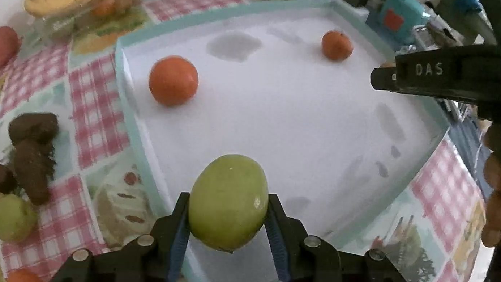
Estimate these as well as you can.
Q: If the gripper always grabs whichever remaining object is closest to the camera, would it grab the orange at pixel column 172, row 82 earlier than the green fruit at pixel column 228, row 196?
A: no
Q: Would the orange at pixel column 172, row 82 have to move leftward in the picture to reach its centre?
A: no
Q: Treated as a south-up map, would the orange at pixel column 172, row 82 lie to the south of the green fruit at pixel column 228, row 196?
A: yes
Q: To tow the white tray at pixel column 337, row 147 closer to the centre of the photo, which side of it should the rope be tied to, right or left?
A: left
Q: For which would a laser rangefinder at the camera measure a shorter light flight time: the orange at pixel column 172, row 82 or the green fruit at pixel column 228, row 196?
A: the green fruit
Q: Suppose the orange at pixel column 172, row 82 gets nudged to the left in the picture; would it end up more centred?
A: no
